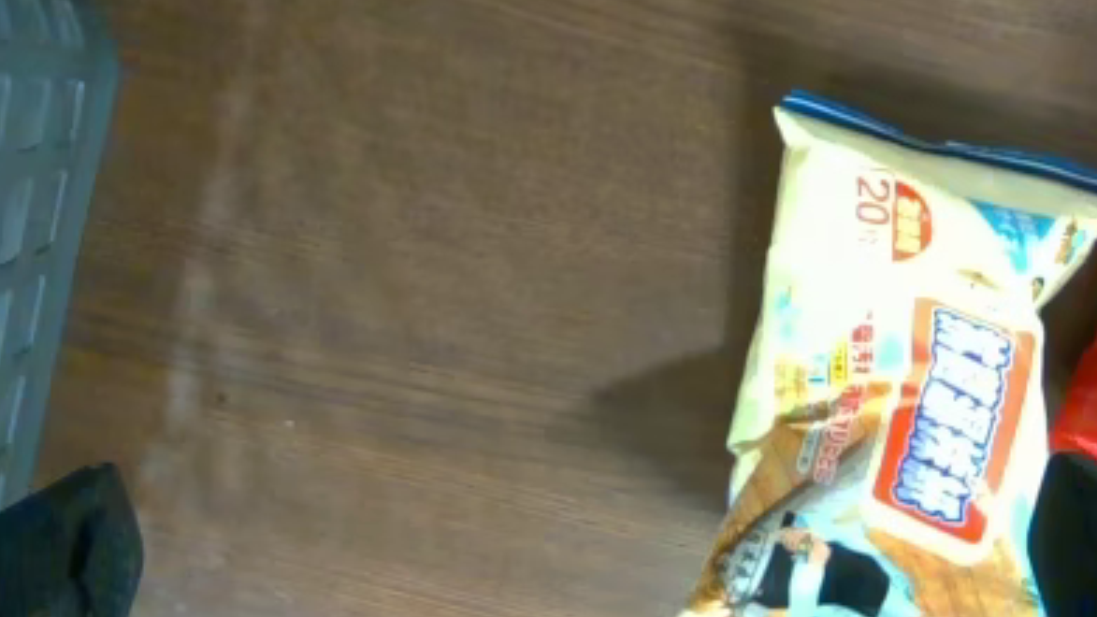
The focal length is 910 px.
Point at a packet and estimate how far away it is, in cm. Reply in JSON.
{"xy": [865, 590], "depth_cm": 31.2}
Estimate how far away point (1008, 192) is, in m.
0.32
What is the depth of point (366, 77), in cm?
35.1
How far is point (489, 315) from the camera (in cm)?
35.7
